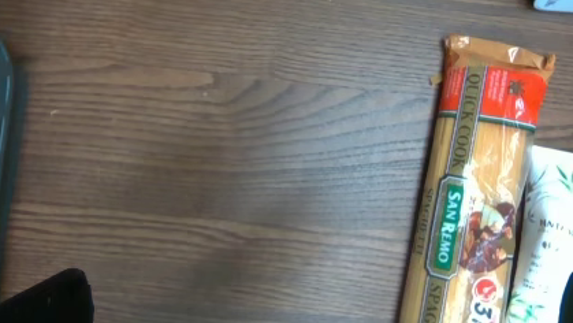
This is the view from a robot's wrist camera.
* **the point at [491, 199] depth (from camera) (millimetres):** 337
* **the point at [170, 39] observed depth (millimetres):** 387
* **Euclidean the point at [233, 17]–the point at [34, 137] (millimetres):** 194
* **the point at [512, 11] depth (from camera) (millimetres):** 385
